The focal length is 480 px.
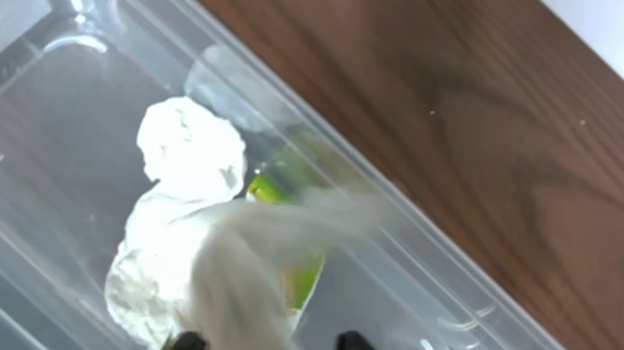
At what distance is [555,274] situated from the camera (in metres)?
0.309

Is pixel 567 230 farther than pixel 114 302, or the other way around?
pixel 567 230

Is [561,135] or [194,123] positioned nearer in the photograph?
[194,123]

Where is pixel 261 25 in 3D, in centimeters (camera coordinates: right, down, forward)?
(-3.1, -8.8, 28.3)

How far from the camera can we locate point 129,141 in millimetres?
250

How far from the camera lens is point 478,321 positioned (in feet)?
0.942

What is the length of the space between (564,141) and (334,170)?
6.24 inches

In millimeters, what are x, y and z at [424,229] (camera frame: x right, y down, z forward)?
(66, 32, 290)

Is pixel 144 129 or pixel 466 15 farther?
pixel 466 15

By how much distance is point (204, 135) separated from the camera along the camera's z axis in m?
0.232

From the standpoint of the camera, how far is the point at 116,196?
9.62 inches

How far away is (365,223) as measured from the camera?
10.91 inches

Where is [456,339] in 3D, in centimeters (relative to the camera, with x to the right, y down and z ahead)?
(8.2, 9.5, 28.0)

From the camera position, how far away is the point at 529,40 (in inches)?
12.87

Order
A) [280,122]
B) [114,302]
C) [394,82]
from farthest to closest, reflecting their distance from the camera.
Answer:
[394,82] > [280,122] > [114,302]

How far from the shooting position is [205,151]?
23.0 centimetres

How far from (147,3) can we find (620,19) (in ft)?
0.923

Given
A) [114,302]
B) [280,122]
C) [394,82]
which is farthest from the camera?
[394,82]

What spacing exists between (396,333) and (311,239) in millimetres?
75

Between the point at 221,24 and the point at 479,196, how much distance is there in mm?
188

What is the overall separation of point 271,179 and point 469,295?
13.7 cm

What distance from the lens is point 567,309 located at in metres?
0.307

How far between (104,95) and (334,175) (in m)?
0.135
